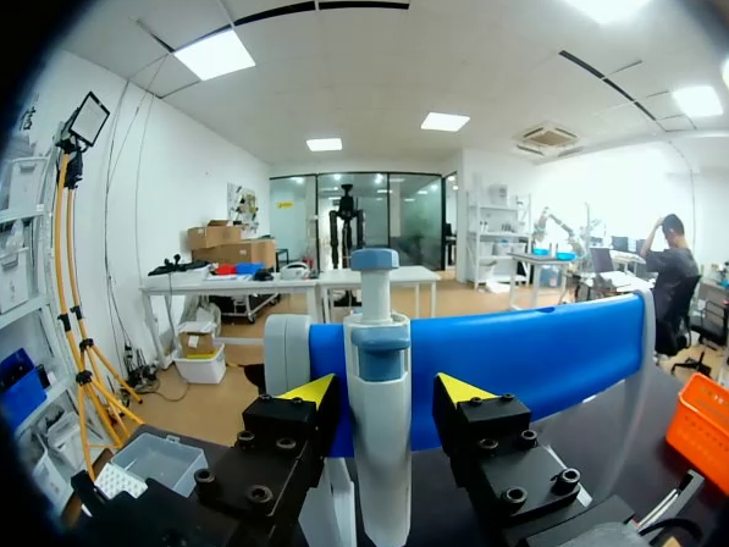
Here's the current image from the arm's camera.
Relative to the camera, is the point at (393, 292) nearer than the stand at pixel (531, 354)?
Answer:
No
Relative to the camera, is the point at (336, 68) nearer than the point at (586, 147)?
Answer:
Yes
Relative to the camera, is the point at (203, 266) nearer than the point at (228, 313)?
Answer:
Yes
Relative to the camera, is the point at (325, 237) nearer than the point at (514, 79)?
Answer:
No
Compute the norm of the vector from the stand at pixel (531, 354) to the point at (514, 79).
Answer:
2.87 m
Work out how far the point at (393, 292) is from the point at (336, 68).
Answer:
3.24 m
